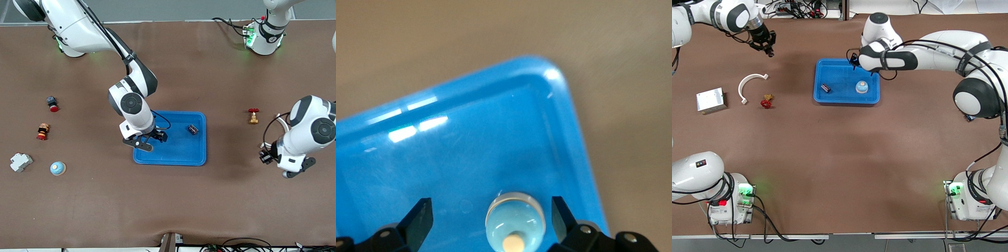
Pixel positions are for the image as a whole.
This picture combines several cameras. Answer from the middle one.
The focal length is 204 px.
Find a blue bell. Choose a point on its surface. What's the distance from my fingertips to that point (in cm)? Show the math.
Where the fingertips would meet: at (491, 200), depth ≈ 16.4 cm
Blue bell: at (514, 220), depth ≈ 19.5 cm
Ahead = object depth − fingertip depth = 19.5 − 16.4 = 3.1 cm
Right of the fingertips ≈ 2.0 cm
Down from the fingertips ≈ 3.1 cm
Distance = √(ahead² + right² + down²) = √(3.1² + 2.0² + 3.1²) = 4.8 cm
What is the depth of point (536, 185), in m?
0.22
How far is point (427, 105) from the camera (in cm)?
19.8
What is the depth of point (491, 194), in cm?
22.7
